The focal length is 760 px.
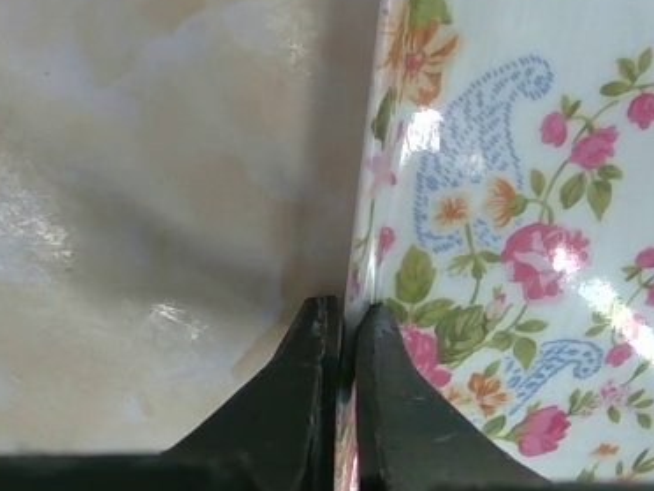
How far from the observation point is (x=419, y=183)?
137mm

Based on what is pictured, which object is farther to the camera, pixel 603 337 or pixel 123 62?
pixel 603 337

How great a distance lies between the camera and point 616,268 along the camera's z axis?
0.159 meters

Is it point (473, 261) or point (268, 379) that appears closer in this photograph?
point (268, 379)

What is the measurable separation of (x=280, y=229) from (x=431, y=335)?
0.040 m

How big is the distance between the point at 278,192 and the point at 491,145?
39mm

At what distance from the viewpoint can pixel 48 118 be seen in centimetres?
11.8

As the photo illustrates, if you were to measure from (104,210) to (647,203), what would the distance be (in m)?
0.105

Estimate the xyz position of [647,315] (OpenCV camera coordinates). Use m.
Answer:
(0.072, 0.016, 0.168)

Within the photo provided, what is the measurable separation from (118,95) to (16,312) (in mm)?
44

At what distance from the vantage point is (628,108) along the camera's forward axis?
0.454 ft

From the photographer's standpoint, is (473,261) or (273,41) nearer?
(273,41)

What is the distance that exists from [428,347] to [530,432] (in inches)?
1.63

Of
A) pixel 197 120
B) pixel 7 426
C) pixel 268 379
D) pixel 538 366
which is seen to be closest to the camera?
pixel 268 379

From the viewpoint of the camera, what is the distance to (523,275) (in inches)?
6.03

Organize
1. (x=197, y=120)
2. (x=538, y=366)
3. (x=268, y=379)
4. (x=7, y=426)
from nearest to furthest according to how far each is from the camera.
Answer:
(x=268, y=379), (x=197, y=120), (x=7, y=426), (x=538, y=366)

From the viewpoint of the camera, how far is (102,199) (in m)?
0.127

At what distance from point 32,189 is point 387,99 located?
6.0 centimetres

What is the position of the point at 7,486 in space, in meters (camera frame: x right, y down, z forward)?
(-0.014, 0.011, 0.034)

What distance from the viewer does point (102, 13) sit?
0.368 ft

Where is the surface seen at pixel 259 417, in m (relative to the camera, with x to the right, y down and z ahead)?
(-0.008, 0.020, 0.089)

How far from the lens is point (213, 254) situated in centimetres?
13.7

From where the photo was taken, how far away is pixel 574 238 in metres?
0.151
